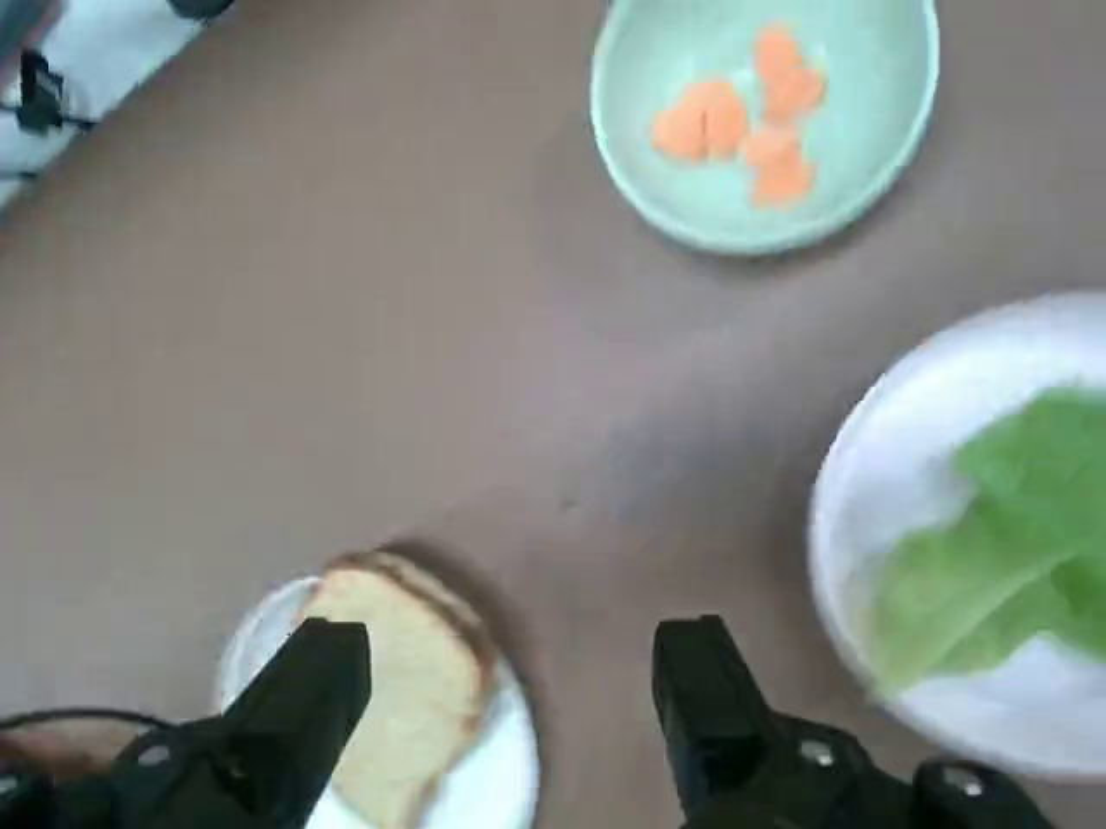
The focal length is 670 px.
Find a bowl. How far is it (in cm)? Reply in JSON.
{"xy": [873, 47], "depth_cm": 26.2}
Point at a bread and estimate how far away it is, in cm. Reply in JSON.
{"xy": [427, 639], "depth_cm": 31.5}
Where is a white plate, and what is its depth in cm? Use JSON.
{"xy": [489, 793], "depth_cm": 34.2}
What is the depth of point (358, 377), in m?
0.35
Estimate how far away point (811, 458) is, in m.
0.30
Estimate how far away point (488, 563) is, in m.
0.34
